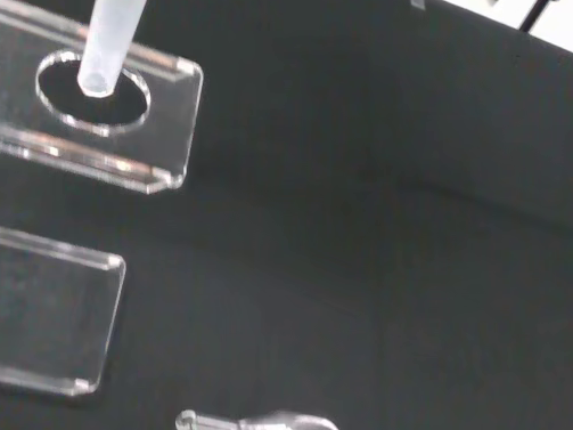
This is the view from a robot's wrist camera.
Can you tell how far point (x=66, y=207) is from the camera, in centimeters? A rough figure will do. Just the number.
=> 48
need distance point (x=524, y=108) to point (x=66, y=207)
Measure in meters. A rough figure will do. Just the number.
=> 0.53
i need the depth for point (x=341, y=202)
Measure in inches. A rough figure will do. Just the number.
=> 23
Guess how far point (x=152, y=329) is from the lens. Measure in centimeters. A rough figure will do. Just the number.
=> 44
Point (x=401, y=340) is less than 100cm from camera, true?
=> yes
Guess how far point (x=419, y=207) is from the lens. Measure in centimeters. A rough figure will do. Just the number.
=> 62
